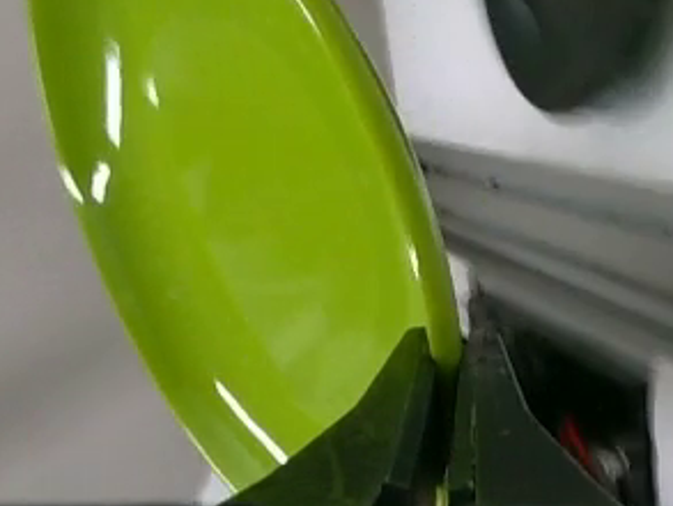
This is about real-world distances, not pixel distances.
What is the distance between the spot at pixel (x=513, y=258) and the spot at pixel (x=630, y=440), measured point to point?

Taking depth into account, the spot at pixel (x=513, y=258) and the spot at pixel (x=630, y=440) are 0.154 meters apart.

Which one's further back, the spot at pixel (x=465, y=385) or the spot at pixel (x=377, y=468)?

Between the spot at pixel (x=465, y=385) and the spot at pixel (x=377, y=468), the more distant from the lens is the spot at pixel (x=465, y=385).

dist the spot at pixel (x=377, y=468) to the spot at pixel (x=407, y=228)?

The straight-line distance between the spot at pixel (x=377, y=468) and the spot at pixel (x=407, y=228) is 0.043 meters.

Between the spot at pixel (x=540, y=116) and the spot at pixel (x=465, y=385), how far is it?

The real-world distance between the spot at pixel (x=465, y=385) and the spot at pixel (x=540, y=116) is approximately 0.315 meters.

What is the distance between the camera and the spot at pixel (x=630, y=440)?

In camera coordinates, the spot at pixel (x=630, y=440) has a depth of 0.360 meters.

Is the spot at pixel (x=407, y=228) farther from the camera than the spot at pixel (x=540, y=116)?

No.

